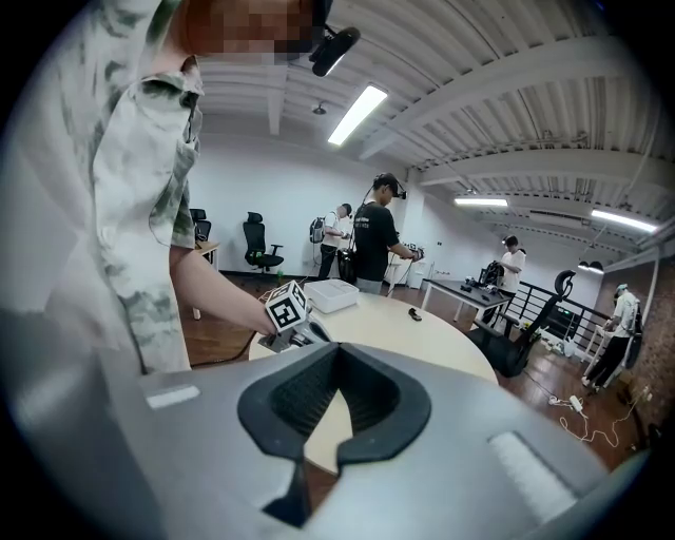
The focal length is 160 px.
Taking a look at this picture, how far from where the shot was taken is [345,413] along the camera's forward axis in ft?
0.895

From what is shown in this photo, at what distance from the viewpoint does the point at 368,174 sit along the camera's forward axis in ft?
9.148

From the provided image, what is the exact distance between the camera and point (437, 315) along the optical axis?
239.1 cm

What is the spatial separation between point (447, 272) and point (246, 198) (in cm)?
525.7

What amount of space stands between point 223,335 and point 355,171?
10.415 ft

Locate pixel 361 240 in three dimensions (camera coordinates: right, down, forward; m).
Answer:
(0.151, -0.186, 1.111)

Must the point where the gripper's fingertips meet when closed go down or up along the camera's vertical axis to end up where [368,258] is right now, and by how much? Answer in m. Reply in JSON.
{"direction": "up", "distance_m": 0.111}

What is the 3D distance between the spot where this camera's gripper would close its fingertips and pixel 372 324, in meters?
0.627

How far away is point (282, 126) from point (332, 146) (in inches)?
36.48

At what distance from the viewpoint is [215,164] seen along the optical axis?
1.906 m

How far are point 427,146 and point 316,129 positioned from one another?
1.863m

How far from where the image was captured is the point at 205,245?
1395 millimetres

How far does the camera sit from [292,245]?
9.022 ft

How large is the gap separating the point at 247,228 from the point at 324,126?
6.727ft

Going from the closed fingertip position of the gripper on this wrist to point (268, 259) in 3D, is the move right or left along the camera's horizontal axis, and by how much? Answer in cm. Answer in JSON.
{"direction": "left", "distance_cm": 108.9}

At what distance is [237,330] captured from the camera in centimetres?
136.2

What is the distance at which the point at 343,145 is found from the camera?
2415mm

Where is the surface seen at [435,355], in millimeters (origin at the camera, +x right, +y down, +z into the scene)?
(347, 325, 486)

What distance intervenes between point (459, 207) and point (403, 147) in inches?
107.54

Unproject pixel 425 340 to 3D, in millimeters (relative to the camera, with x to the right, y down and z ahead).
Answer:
(361, 308, 589)

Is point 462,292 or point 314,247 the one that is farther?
point 314,247

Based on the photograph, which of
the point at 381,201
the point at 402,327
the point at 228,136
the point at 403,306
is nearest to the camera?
the point at 402,327

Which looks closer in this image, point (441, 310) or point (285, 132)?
point (285, 132)

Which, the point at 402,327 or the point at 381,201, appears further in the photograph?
the point at 381,201

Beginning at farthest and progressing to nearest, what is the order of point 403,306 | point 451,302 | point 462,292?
1. point 451,302
2. point 462,292
3. point 403,306

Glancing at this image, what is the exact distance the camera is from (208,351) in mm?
1018

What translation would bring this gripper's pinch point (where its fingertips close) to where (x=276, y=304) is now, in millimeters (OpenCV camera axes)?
(-110, 16, 173)
